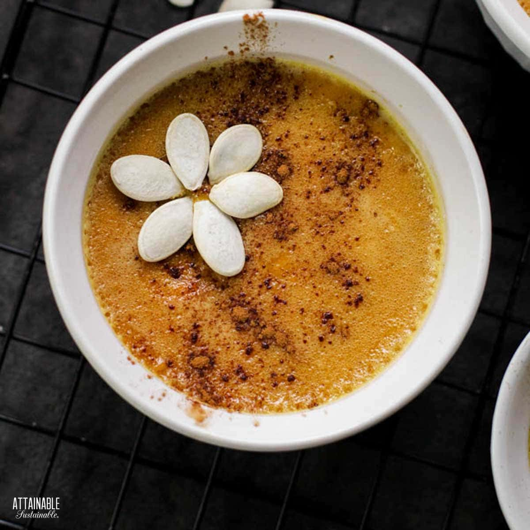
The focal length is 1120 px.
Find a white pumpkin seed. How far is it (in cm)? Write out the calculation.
Pixel: (188, 149)
Edge pixels: (184, 113), (193, 190)
Span in the image = sqrt((193 - 184)**2 + (190 - 113)**2) = 78 px
Actual span ~ 1.7 cm
Depth = focal length * actual span / span in the image = 1120 * 1.7 / 78 = 24.4 cm
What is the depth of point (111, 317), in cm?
26.0
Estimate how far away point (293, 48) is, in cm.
25.7
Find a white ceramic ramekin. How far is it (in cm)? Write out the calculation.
Pixel: (384, 89)
Edge pixels: (47, 197), (488, 244)
Span in the image = sqrt((488 - 47)**2 + (244 - 197)**2) = 443 px
Actual span ~ 10.0 cm
Depth = focal length * actual span / span in the image = 1120 * 10.0 / 443 = 25.3 cm
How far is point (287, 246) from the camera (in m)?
0.257
